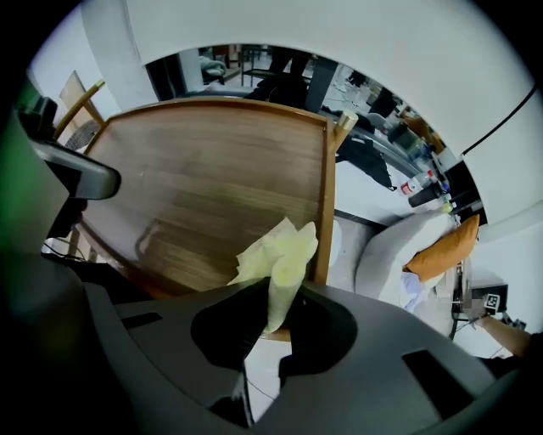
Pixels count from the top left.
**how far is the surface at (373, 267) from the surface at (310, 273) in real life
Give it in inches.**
29.1 inches.

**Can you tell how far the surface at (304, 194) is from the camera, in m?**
0.144 metres.

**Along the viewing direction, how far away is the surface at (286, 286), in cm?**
7.6 centimetres.

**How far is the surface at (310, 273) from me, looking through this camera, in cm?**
11.8 centimetres.

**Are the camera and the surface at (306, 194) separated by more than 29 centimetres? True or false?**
False.

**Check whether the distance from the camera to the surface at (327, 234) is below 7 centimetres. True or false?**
False.

